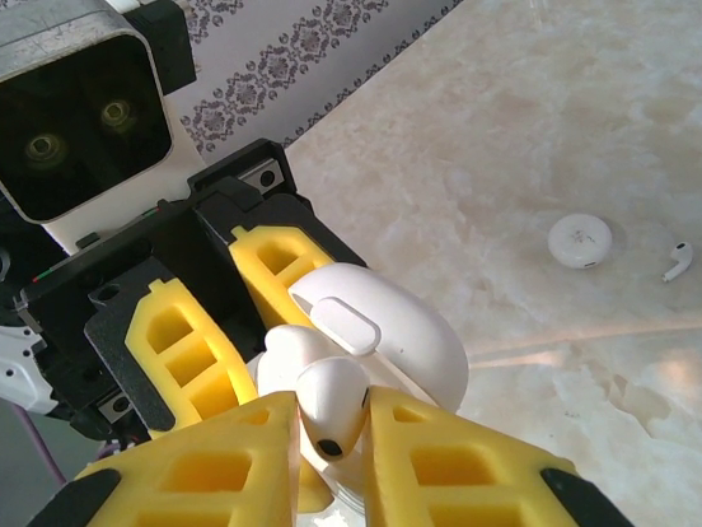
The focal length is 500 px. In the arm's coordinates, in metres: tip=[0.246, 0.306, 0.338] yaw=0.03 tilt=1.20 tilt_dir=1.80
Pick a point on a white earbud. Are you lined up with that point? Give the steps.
White earbud: pixel (330, 406)
Spot straight below the gripper: (333, 416)
Offset right in the picture: about 0.004 m
Offset up in the picture: about -0.002 m
Picture right, in the arm's axes = (cos(yaw), sin(yaw)) = (cos(0.03), sin(0.03)) = (1.000, 0.030)
Picture up, in the arm's axes = (-sin(yaw), cos(yaw)) = (-0.030, 1.000)
Move = offset right * picture right + offset up * picture up = 0.004 * (1.000, 0.030) + (-0.002) * (-0.030, 1.000) = (0.004, -0.002) m
New position = tip + move = (0.246, 0.306) + (0.004, -0.002) = (0.250, 0.304) m
Length of the move = sqrt(0.004^2 + (-0.002)^2) = 0.004 m
Lined up (within 0.02 m)? 0.004 < 0.02, so yes
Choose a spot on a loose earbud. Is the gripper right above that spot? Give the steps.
Loose earbud: pixel (679, 260)
Spot straight below the gripper: (333, 416)
Offset right in the picture: about 0.140 m
Offset up in the picture: about 0.192 m
Picture right, in the arm's axes = (cos(yaw), sin(yaw)) = (cos(0.03), sin(0.03)) = (1.000, 0.030)
Picture up, in the arm's axes = (-sin(yaw), cos(yaw)) = (-0.030, 1.000)
Move = offset right * picture right + offset up * picture up = 0.140 * (1.000, 0.030) + 0.192 * (-0.030, 1.000) = (0.134, 0.196) m
New position = tip + move = (0.246, 0.306) + (0.134, 0.196) = (0.380, 0.502) m
Length of the move = sqrt(0.134^2 + 0.196^2) = 0.237 m
Lined up (within 0.02 m)? 0.237 >= 0.02, so no
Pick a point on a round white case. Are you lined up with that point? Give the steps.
Round white case: pixel (581, 239)
Spot straight below the gripper: (333, 416)
Offset right in the picture: about 0.080 m
Offset up in the picture: about 0.224 m
Picture right, in the arm's axes = (cos(yaw), sin(yaw)) = (cos(0.03), sin(0.03)) = (1.000, 0.030)
Picture up, in the arm's axes = (-sin(yaw), cos(yaw)) = (-0.030, 1.000)
Move = offset right * picture right + offset up * picture up = 0.080 * (1.000, 0.030) + 0.224 * (-0.030, 1.000) = (0.073, 0.226) m
New position = tip + move = (0.246, 0.306) + (0.073, 0.226) = (0.319, 0.532) m
Length of the move = sqrt(0.073^2 + 0.226^2) = 0.237 m
Lined up (within 0.02 m)? 0.237 >= 0.02, so no
